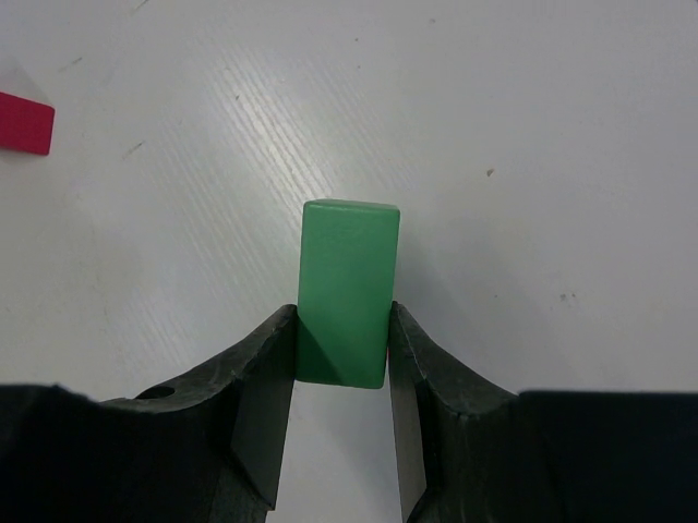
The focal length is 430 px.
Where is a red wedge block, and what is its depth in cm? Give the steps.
Pixel: (25, 119)
Edges: (19, 149), (29, 100)
Apparent size = √((29 - 19)² + (149 - 100)²) = 50 px
Physical size ≈ 2.9 cm
Depth = focal length · physical size / apparent size = 430 · 2.9 / 50 = 24.9 cm
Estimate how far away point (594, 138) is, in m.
0.239
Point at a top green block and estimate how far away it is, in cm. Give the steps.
Pixel: (350, 236)
Edges: (337, 384), (352, 201)
Apparent size = √((352 - 337)² + (384 - 201)²) = 184 px
Physical size ≈ 5.9 cm
Depth = focal length · physical size / apparent size = 430 · 5.9 / 184 = 13.8 cm
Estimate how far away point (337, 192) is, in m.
0.247
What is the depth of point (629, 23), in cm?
23.8
